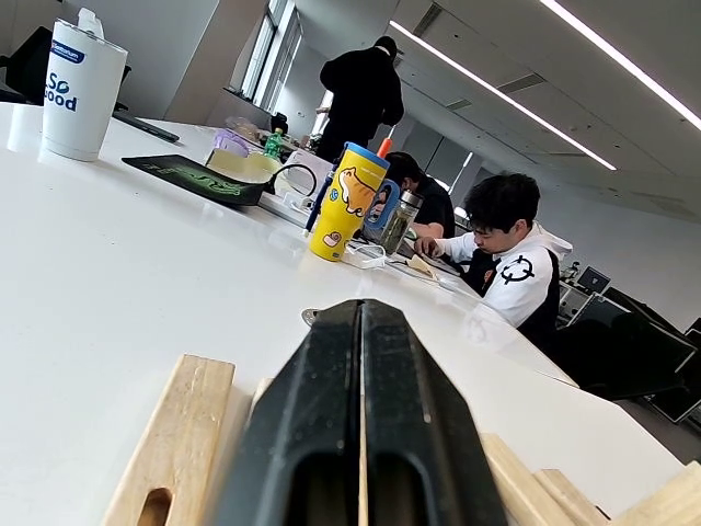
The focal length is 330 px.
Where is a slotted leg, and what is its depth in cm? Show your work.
Position in the image: (175, 450)
Edge pixels: (141, 436), (214, 459)
Size in the image = sqrt((214 - 141)**2 + (459 - 436)**2) = 77 px
Actual size ~ 3.5 cm
Depth = focal length * actual size / size in the image = 330 * 3.5 / 77 = 15.0 cm
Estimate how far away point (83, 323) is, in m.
0.224
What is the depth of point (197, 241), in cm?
42.5
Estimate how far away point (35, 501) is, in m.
0.132
